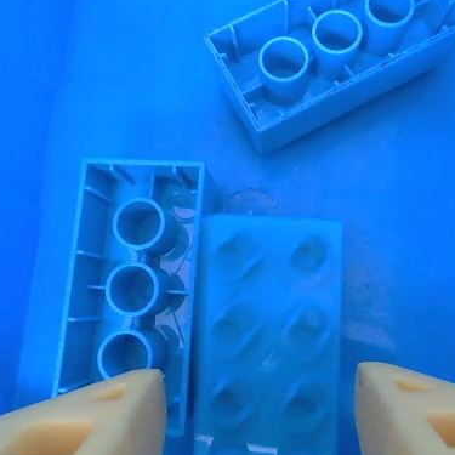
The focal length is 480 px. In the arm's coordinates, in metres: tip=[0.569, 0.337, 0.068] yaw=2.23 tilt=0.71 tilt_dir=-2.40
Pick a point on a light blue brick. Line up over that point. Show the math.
Light blue brick: pixel (265, 331)
Going straight down, the gripper lands at: (260, 386)
Offset right in the image ≈ 0.001 m
Offset up in the image ≈ 0.011 m
Image right, in the arm's axes = (cos(yaw), sin(yaw)) = (cos(2.23), sin(2.23)) = (-0.612, 0.790)
Image up, in the arm's axes = (-sin(yaw), cos(yaw)) = (-0.790, -0.612)
Move = offset right · image right + offset up · image up = 0.001 · (-0.612, 0.790) + 0.011 · (-0.790, -0.612) = (-0.009, -0.006) m
Target = tip + move = (0.569, 0.337) + (-0.009, -0.006) = (0.560, 0.331) m
Length of the move = √((-0.009)² + (-0.006)²) = 0.011 m
Lined up before moving (within 0.02 m)? 0.011 < 0.02, so yes
